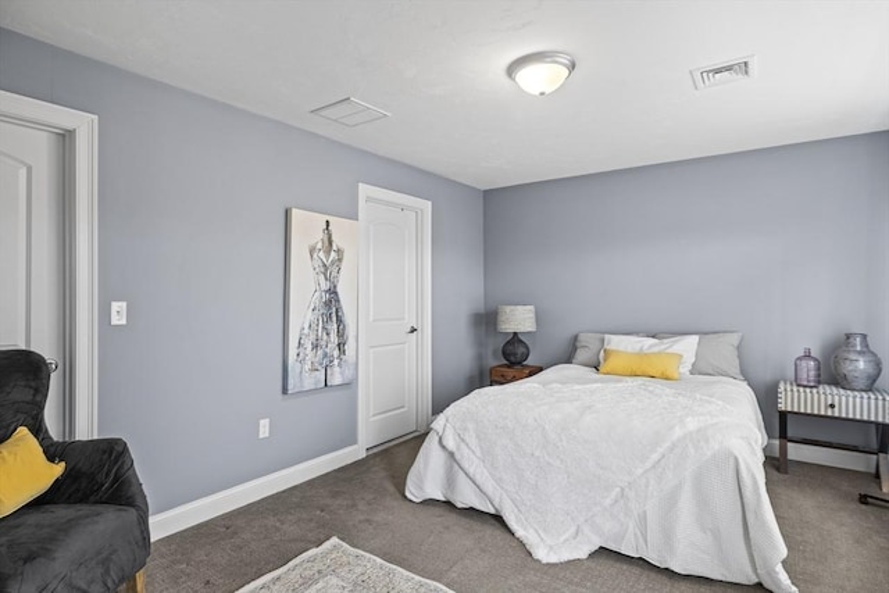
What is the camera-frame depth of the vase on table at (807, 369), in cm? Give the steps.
Edge pixels: (807, 347), (807, 387)
Actual size across the line of sight ≈ 28.2 cm
Size in pixels = 387 - 347 = 40 px
Focal length ≈ 500 px
Depth = focal length · actual size / size in pixels = 500 · 28.2 / 40 = 352.5 cm
